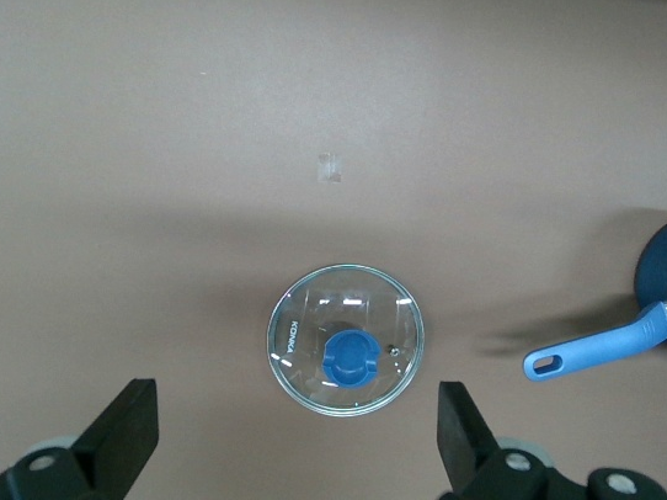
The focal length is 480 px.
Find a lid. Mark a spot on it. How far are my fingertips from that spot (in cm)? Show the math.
Where the fingertips would meet: at (300, 390), depth ~ 16.4 cm
Lid: at (346, 333), depth ~ 46.6 cm
Ahead = object depth - fingertip depth = 46.6 - 16.4 = 30.2 cm
Right of the fingertips ~ 2.6 cm
Down from the fingertips ~ 5.8 cm
Total distance = sqrt(ahead**2 + right**2 + down**2) = sqrt(30.2**2 + 2.6**2 + 5.8**2) = 30.9 cm
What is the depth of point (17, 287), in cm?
49.3
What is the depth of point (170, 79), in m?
0.48
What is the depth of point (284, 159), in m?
0.50
